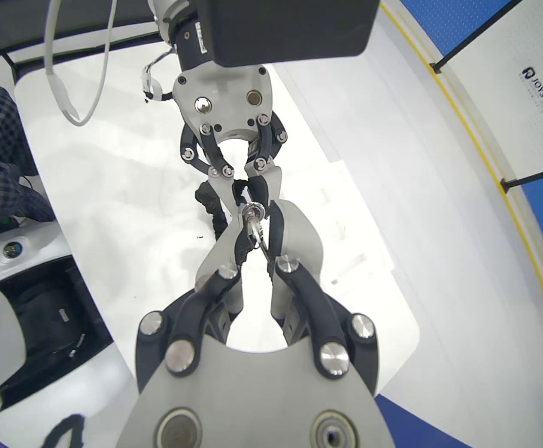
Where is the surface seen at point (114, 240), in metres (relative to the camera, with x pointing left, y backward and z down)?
(0.293, -0.360, 0.031)

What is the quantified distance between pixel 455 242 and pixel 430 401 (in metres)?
1.15

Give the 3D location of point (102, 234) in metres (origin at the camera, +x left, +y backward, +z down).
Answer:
(0.312, -0.354, 0.020)

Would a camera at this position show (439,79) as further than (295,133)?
Yes

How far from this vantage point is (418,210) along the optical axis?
1.54m

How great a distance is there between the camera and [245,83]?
14.6 cm

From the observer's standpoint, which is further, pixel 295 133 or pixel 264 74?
pixel 295 133

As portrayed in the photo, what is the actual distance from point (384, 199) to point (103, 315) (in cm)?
158.3

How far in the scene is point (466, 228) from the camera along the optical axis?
5.609 feet

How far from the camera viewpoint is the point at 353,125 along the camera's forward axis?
1.49m

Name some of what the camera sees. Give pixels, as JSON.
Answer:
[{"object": "black cord", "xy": [211, 207]}]

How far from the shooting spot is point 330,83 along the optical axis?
150.0 centimetres

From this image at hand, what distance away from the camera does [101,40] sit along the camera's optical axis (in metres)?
0.85

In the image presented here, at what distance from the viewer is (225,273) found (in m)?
0.09

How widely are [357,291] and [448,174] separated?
6.478 ft

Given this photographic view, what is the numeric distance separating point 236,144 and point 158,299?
36.6 cm

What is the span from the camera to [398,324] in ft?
1.78

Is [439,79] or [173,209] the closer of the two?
[173,209]
